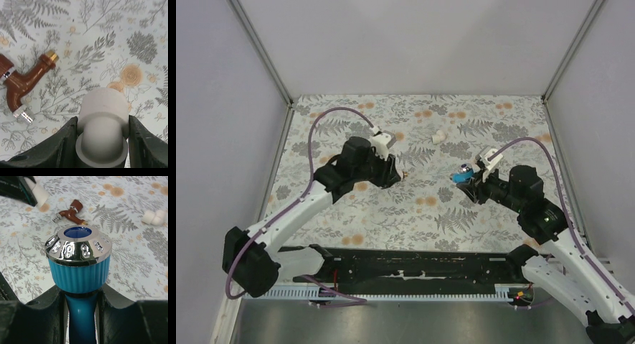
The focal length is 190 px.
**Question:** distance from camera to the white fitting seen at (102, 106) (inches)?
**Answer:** 5.0 inches.

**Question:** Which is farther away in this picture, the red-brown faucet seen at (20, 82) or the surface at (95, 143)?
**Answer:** The red-brown faucet seen at (20, 82).

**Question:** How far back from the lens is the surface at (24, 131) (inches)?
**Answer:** 11.8 inches.

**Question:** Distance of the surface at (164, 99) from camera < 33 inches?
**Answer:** Yes.

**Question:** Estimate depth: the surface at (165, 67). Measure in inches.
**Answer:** 13.8 inches.

